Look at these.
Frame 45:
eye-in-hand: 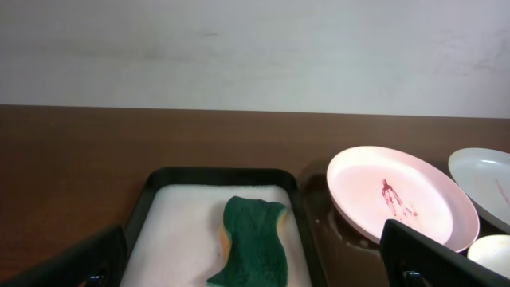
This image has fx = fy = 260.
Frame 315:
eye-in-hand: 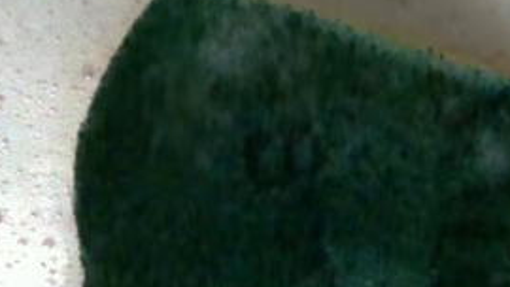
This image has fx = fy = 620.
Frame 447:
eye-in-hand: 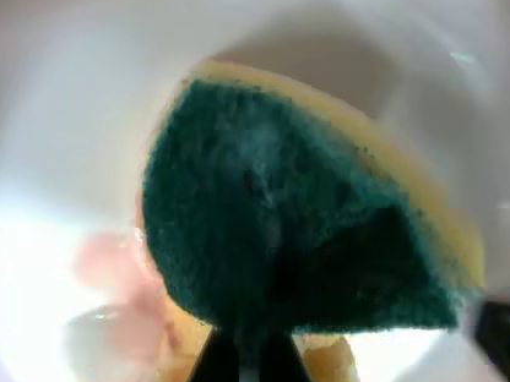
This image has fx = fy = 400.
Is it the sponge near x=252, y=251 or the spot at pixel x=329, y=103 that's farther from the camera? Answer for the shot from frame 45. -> The spot at pixel x=329, y=103 is farther.
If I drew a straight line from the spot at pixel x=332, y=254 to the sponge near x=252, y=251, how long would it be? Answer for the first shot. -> About 99mm, straight-line.
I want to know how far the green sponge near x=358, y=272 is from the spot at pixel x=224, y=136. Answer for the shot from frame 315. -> That's roughly 25mm.
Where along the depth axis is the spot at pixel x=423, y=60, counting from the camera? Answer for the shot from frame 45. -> Maybe 604mm.
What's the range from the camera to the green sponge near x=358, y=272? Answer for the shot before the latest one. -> I'd say 79mm.
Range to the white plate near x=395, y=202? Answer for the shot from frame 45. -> 351mm or so.
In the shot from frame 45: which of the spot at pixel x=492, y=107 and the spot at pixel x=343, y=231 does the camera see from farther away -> The spot at pixel x=492, y=107 is deeper.
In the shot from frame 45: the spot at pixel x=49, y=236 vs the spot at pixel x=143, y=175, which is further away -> The spot at pixel x=143, y=175 is further.
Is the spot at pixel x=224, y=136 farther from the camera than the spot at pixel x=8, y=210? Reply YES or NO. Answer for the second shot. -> NO
